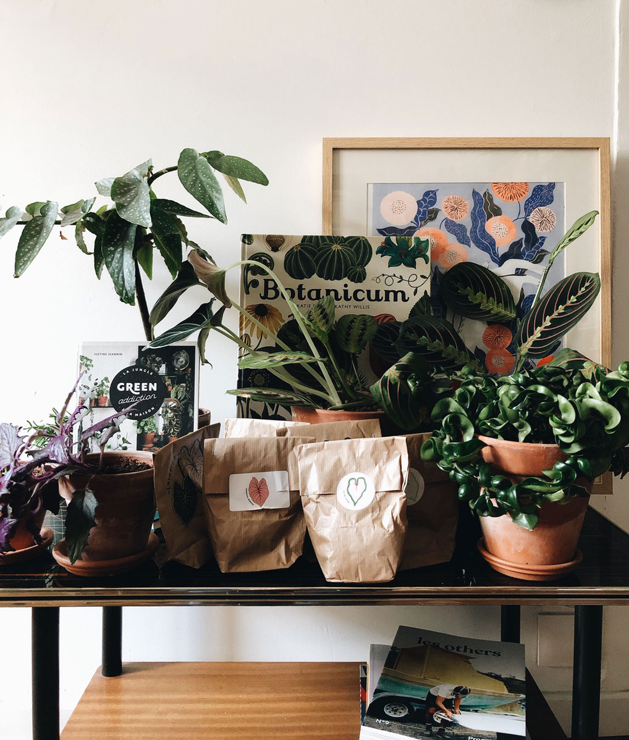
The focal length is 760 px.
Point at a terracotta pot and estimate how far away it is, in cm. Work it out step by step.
Location: (551, 524)
Edges: (518, 442), (542, 579)
Apparent span = sqrt((542 - 518)^2 + (579 - 442)^2) = 139 px
True span: about 16.7 cm
Distance from the camera = focal length * true span / apparent span = 760 * 16.7 / 139 = 91.3 cm
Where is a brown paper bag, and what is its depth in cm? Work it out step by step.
Location: (356, 506)
Edges: (350, 439), (361, 582)
Apparent span = sqrt((361 - 350)^2 + (582 - 439)^2) = 143 px
True span: about 17.1 cm
Distance from the camera = focal length * true span / apparent span = 760 * 17.1 / 143 = 90.9 cm
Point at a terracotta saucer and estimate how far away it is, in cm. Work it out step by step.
Location: (104, 564)
Edges: (59, 564), (152, 556)
Apparent span = sqrt((152 - 59)^2 + (564 - 556)^2) = 93 px
True span: about 11.4 cm
Distance from the camera = focal length * true span / apparent span = 760 * 11.4 / 93 = 93.2 cm
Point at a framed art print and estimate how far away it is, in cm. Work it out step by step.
Location: (482, 218)
Edges: (325, 152), (610, 268)
Apparent span = sqrt((610 - 325)^2 + (268 - 152)^2) = 308 px
True span: about 51.2 cm
Distance from the camera = focal length * true span / apparent span = 760 * 51.2 / 308 = 126.3 cm
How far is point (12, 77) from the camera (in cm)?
128.6
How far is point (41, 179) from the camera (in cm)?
129.4
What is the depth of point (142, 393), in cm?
105.6
